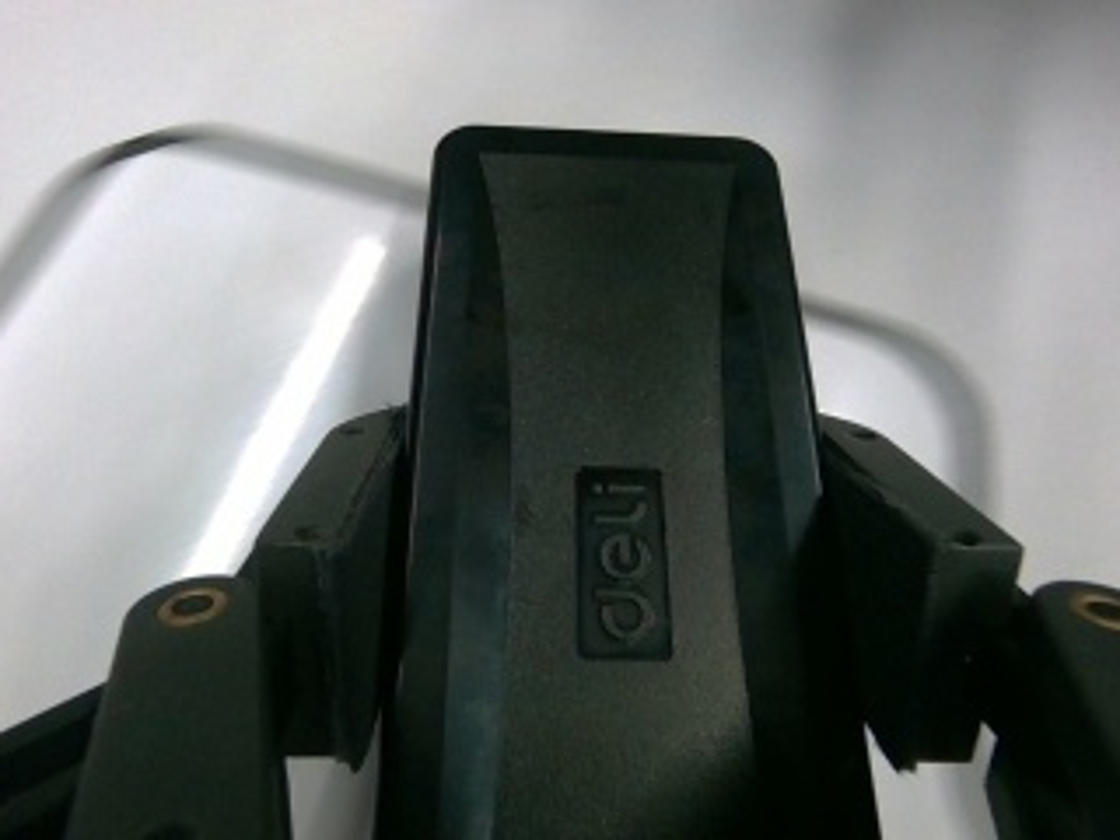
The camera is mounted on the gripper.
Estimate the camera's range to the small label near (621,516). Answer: 79 millimeters
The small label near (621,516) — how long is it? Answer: 19 millimeters
